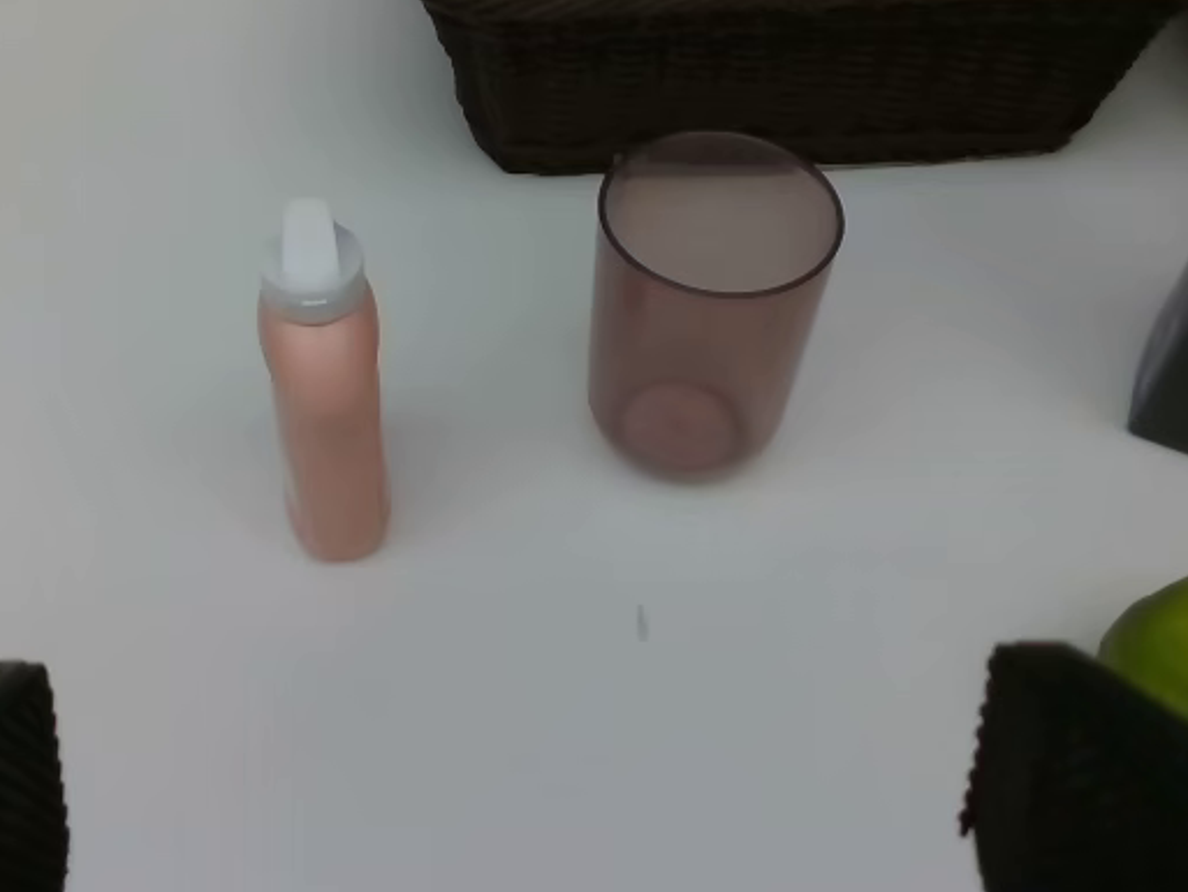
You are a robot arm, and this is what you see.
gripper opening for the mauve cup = 63 mm
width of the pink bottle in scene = 29 mm
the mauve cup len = 108 mm
